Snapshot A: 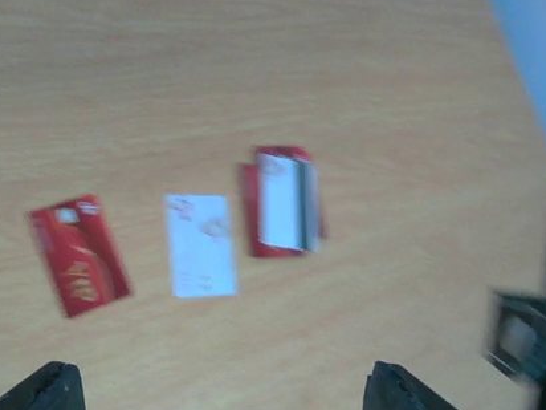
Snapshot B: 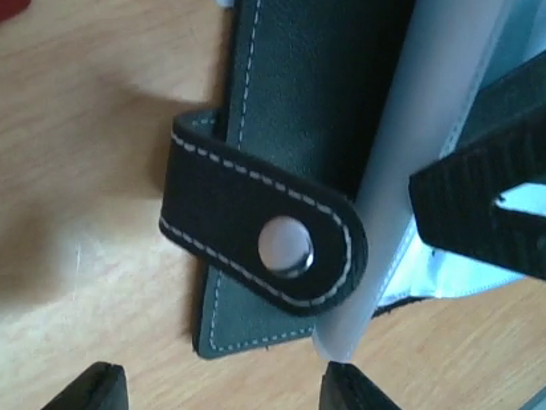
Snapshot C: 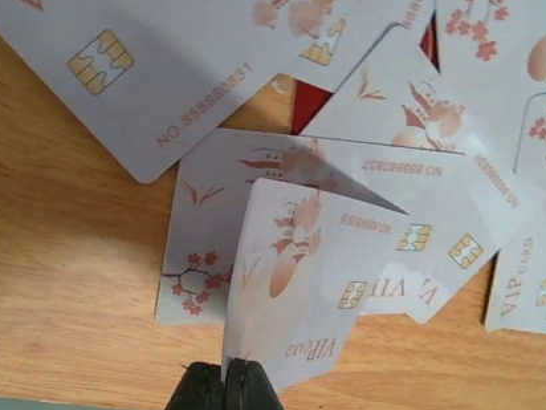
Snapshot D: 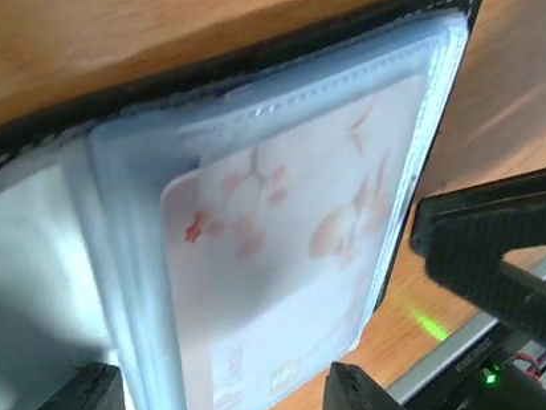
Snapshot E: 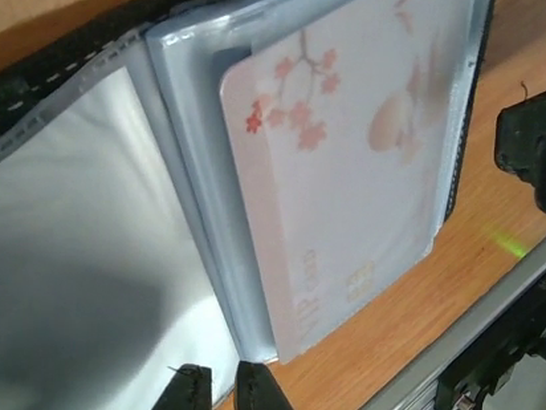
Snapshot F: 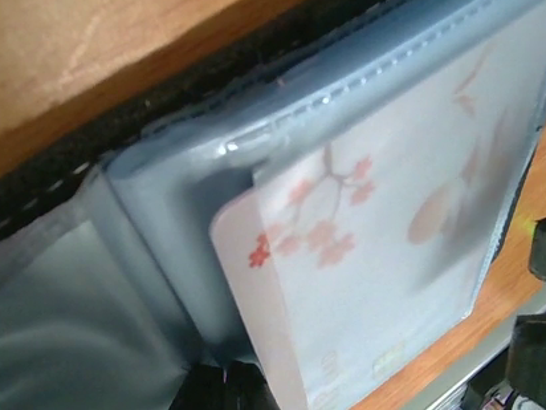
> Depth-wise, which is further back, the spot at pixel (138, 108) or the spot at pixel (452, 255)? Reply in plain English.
Looks like the spot at pixel (452, 255).
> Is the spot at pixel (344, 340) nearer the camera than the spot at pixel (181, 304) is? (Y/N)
N
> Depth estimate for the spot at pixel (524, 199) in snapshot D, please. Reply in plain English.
The camera is 11.9 cm from the spot at pixel (524, 199) in snapshot D.
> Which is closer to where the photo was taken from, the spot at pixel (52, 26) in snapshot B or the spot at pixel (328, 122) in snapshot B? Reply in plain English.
The spot at pixel (52, 26) in snapshot B is the nearer one.
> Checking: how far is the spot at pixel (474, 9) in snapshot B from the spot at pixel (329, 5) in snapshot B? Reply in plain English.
About 2.8 cm, straight-line.
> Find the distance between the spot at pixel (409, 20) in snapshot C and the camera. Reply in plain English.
Maybe 13.1 cm.
